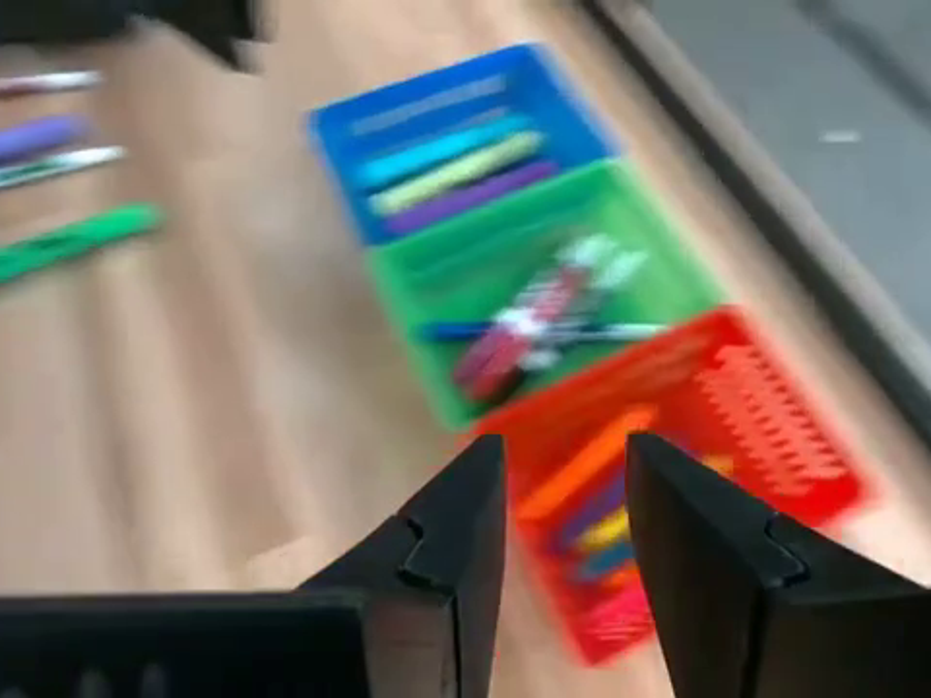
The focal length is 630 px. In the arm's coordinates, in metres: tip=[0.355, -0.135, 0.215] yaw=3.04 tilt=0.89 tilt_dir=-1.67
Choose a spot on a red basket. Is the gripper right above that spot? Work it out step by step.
Red basket: at (701, 384)
Going straight down, the gripper lands at: (539, 626)
Error right in the picture ≈ 0.092 m
Error up in the picture ≈ 0.123 m
Picture right, in the arm's axes = (cos(yaw), sin(yaw)) = (cos(3.04), sin(3.04)) = (-0.995, 0.101)
Picture up, in the arm's axes = (-sin(yaw), cos(yaw)) = (-0.101, -0.995)
Move = error right × picture right + error up × picture up = 0.092 × (-0.995, 0.101) + 0.123 × (-0.101, -0.995) = (-0.104, -0.113) m
Target = tip + move = (0.355, -0.135) + (-0.104, -0.113) = (0.251, -0.248) m
Length of the move = √((-0.104)² + (-0.113)²) = 0.154 m
Lined up (within 0.02 m)? 0.154 ≥ 0.02, so no
